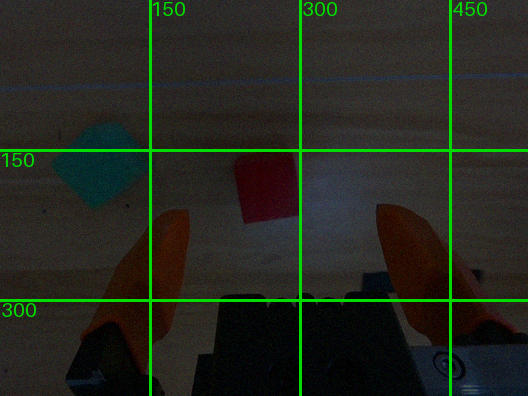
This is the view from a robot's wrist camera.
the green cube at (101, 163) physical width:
5 cm
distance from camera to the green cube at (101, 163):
21 cm
